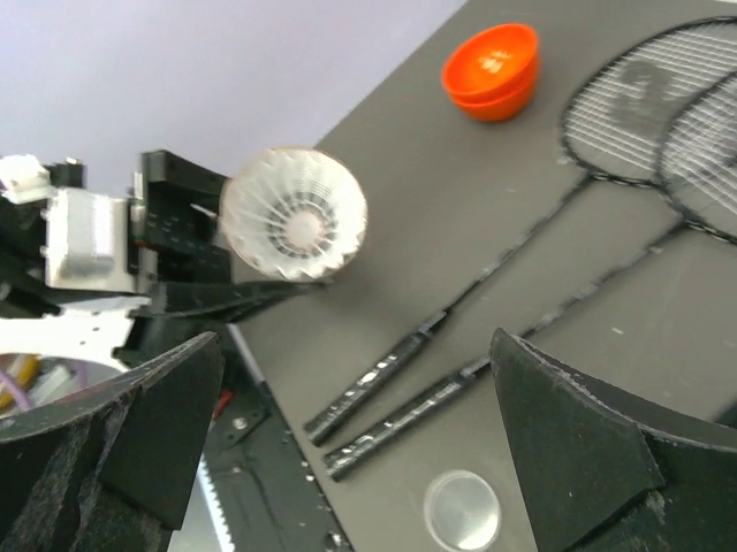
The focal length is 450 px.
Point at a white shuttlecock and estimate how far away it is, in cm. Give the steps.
Position in the image: (293, 209)
Opposite edges: (246, 166), (345, 264)
Apparent size = sqrt((345 - 246)**2 + (264 - 166)**2) = 139 px
True size ~ 6.4 cm
Depth = focal length * true size / apparent size = 450 * 6.4 / 139 = 20.7 cm
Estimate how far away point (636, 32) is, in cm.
55.3
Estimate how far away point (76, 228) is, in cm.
22.4
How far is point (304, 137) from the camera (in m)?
0.811
